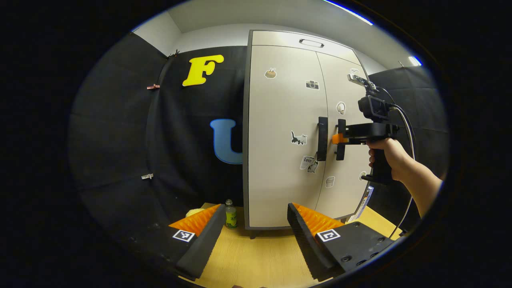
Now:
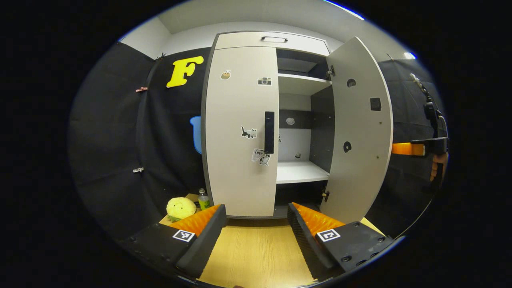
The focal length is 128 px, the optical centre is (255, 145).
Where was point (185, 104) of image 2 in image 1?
[204, 105]
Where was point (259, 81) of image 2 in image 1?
[307, 84]
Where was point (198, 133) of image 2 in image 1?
[221, 137]
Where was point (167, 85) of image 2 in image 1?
[183, 84]
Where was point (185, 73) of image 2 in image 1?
[204, 72]
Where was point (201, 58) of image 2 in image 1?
[221, 57]
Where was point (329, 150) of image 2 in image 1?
hidden
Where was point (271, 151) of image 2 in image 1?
[324, 158]
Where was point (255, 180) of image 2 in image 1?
[302, 189]
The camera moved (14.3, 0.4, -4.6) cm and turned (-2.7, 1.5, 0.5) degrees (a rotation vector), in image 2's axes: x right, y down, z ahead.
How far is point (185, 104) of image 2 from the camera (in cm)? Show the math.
Match in image 1: (204, 105)
Lens distortion: too large to triangulate
Depth by eye ≈ 75.1 cm
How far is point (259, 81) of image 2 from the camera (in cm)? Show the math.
Match in image 1: (307, 84)
Lens distortion: too large to triangulate
Depth by eye ≈ 39.3 cm
